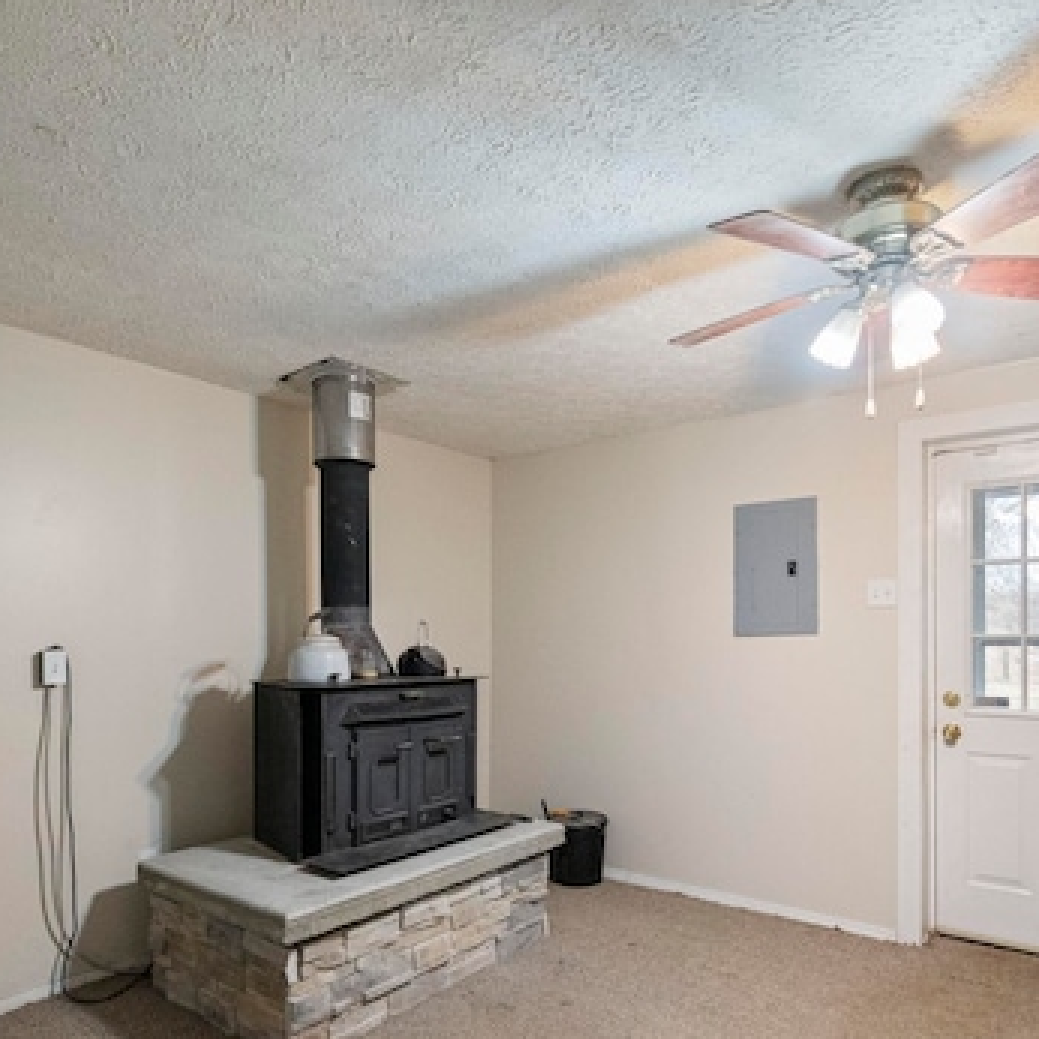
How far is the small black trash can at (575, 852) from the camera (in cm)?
386.3
